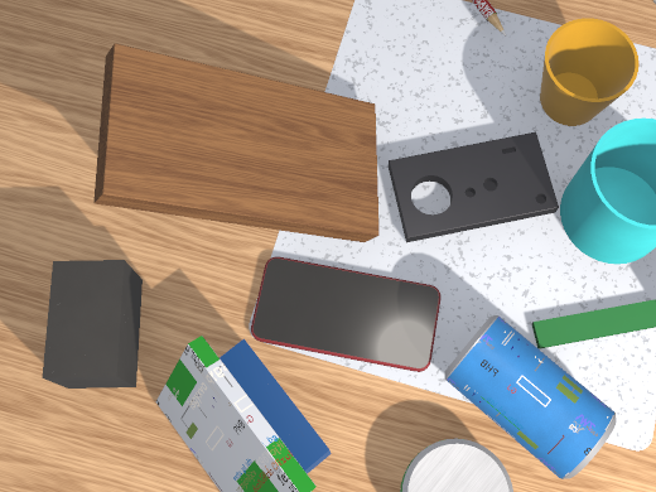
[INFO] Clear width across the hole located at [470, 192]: 0.009 meters
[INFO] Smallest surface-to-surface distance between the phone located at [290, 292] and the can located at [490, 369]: 0.016 meters
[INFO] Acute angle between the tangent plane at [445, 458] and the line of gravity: 90 deg
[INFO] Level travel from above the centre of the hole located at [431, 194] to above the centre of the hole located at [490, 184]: 0.052 meters
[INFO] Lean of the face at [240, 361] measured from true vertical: 90 deg
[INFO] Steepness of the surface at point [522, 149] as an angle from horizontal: 1 deg
